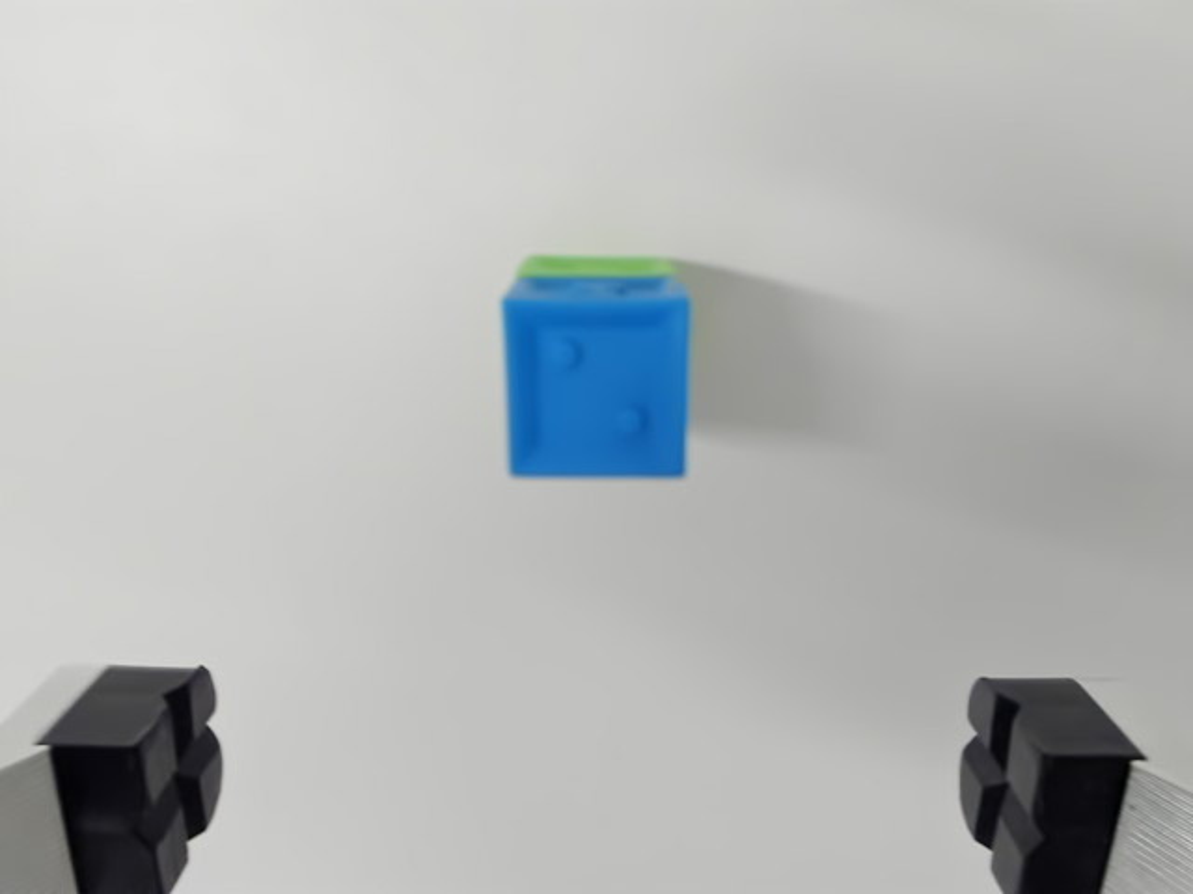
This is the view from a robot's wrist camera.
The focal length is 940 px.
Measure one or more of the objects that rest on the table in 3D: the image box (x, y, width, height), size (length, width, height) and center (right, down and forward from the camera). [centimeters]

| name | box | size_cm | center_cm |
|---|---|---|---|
| blue cube | [503, 257, 187, 220] | [5.6, 5.2, 10.1] | [0.1, -3.3, 31.7] |

